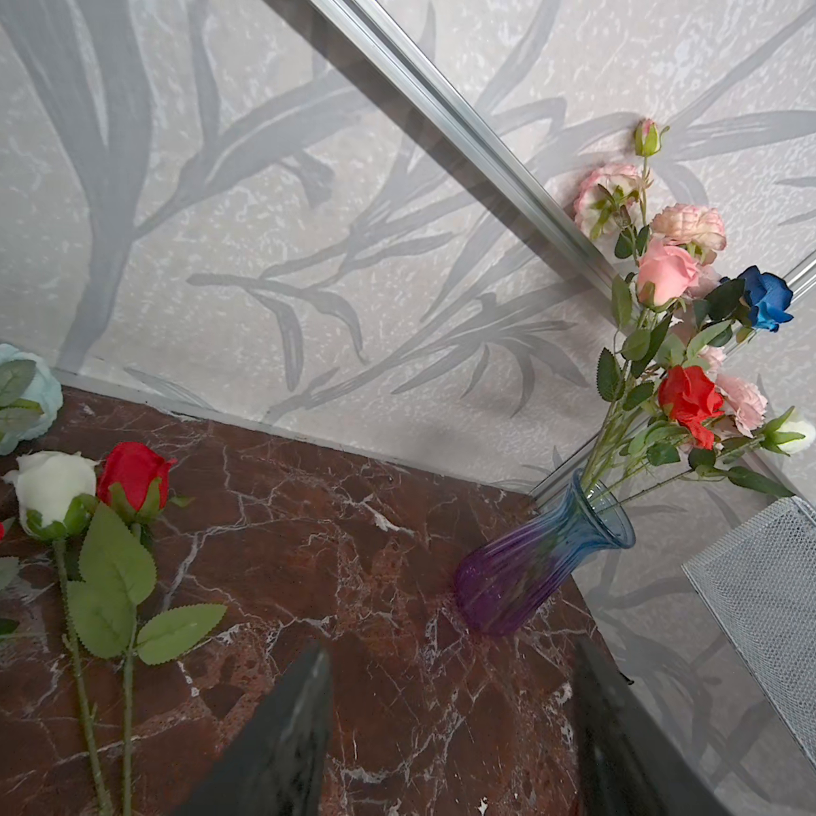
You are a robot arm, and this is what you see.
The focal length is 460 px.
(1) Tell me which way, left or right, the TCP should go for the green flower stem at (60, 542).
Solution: Left.
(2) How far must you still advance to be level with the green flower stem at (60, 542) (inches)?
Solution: About 7.7 in.
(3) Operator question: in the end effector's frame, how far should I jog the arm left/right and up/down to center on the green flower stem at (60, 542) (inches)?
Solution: Left by 10.9 in and down by 5.6 in.
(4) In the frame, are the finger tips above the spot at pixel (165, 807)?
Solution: Yes.
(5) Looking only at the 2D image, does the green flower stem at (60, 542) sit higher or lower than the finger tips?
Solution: Higher.
